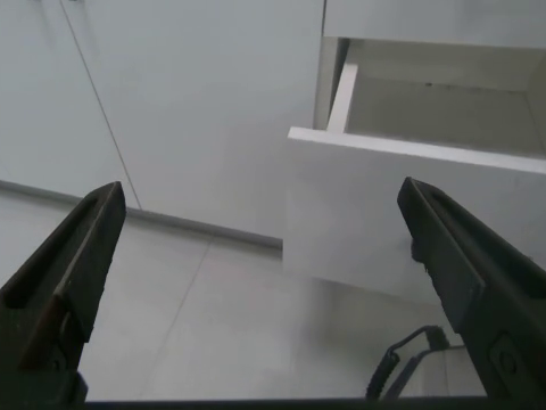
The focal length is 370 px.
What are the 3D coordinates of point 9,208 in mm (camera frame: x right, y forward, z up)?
(-725, 954, -10)

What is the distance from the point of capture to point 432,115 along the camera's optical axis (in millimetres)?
647

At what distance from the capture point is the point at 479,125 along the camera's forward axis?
62.7 cm

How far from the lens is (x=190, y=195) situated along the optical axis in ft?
2.46

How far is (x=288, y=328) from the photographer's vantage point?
755 mm

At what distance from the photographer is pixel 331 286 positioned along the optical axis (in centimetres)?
81.7

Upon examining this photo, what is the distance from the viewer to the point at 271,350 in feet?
2.38

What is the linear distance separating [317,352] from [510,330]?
0.69 meters

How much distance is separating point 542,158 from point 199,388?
0.67 metres

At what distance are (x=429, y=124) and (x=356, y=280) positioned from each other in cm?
31.5

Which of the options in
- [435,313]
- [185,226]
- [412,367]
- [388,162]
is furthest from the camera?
[185,226]

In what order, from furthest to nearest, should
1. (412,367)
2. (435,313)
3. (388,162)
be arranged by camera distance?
(435,313) > (412,367) > (388,162)

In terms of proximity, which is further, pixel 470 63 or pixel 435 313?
pixel 435 313

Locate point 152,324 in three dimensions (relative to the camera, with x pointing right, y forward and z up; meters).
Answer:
(-0.252, 0.754, -0.247)

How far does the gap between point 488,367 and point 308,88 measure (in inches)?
19.03

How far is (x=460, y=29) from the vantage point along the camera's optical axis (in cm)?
44.3

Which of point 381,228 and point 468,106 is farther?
point 468,106

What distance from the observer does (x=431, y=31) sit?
45.0cm

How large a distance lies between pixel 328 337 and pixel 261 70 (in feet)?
1.69

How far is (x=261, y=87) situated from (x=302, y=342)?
1.587 feet

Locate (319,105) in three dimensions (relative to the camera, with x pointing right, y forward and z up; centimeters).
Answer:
(6.4, 55.3, 14.5)

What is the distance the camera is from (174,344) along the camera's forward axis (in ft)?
2.39

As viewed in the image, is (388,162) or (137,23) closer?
(388,162)
